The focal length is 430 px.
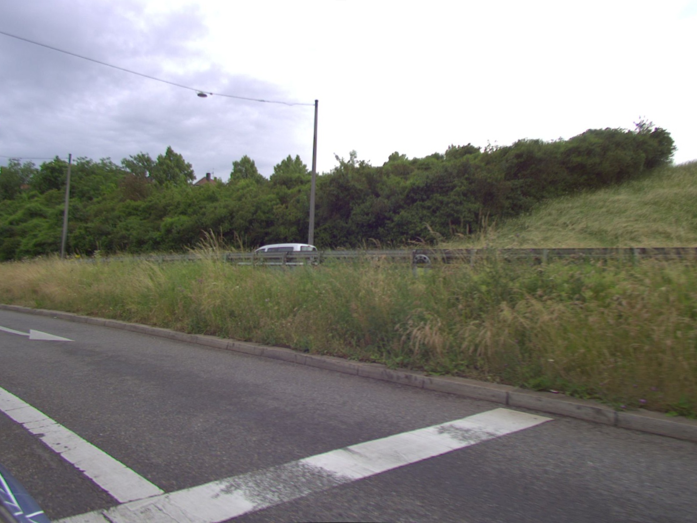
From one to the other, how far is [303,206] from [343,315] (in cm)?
2467

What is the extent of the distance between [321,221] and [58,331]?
828 inches

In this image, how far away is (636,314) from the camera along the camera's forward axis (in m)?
5.10

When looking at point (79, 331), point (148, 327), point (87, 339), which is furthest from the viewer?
point (79, 331)

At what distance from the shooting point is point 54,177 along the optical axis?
245 ft

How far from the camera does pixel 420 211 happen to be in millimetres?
27519

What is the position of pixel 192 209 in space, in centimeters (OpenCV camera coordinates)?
(-1547, -498, 4296)

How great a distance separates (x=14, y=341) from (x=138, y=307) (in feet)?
8.81

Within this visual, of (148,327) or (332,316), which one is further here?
(148,327)

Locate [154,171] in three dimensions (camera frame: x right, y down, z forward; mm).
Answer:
(-31134, -14106, 69298)

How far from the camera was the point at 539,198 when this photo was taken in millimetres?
28464

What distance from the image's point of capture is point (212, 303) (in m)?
9.40

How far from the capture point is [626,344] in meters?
4.93

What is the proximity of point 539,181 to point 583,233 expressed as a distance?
25.0 ft

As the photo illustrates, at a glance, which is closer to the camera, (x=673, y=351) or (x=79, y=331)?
(x=673, y=351)

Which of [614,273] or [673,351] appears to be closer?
[673,351]

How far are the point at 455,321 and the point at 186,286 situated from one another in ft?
23.0

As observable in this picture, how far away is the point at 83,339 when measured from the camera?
30.3 ft

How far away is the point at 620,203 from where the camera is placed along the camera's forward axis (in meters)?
24.4

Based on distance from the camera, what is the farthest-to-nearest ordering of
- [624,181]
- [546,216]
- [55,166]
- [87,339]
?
[55,166] → [624,181] → [546,216] → [87,339]

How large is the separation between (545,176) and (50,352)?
28.1m

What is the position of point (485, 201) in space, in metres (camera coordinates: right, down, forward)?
(8.55, -3.67, 27.18)

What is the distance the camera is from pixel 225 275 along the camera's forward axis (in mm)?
11215
